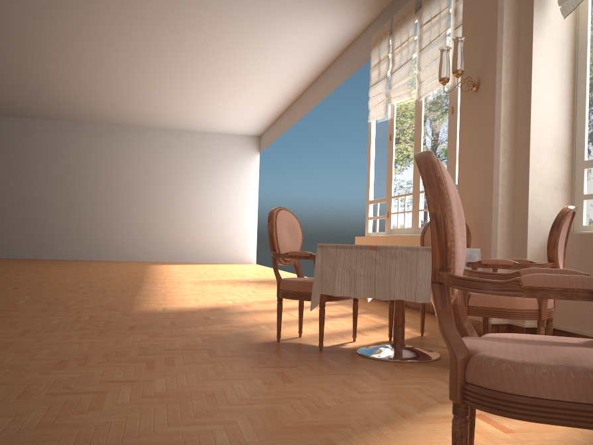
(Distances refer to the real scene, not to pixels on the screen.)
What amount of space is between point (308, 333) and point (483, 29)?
268 cm

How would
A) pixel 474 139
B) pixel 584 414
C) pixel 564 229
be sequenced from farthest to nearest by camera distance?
pixel 474 139 > pixel 564 229 > pixel 584 414

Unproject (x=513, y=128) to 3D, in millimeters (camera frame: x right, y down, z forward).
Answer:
(1589, -685, 4314)

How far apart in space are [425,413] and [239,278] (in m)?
8.78

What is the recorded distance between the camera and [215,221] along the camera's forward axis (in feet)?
59.6

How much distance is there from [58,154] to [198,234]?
460 cm

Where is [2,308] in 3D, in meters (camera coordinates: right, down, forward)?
(-2.68, 0.78, 5.42)

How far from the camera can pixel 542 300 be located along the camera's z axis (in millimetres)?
3087

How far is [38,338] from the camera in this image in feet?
12.7

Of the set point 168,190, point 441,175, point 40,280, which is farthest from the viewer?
point 168,190

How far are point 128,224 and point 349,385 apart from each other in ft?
51.4

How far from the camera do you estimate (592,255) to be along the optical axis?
3.76 meters

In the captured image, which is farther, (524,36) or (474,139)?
(474,139)

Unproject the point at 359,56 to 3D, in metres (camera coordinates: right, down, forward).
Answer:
(0.99, -2.61, 9.33)

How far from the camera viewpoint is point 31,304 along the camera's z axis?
581 cm

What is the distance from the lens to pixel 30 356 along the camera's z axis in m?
3.28

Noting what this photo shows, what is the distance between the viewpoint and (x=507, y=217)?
4283 millimetres

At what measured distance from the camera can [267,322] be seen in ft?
16.3

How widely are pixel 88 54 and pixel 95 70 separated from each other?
998 millimetres

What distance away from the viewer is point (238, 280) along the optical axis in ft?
33.6

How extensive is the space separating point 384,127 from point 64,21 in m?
5.31

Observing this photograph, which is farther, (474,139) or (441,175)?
(474,139)

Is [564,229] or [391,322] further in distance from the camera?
[391,322]
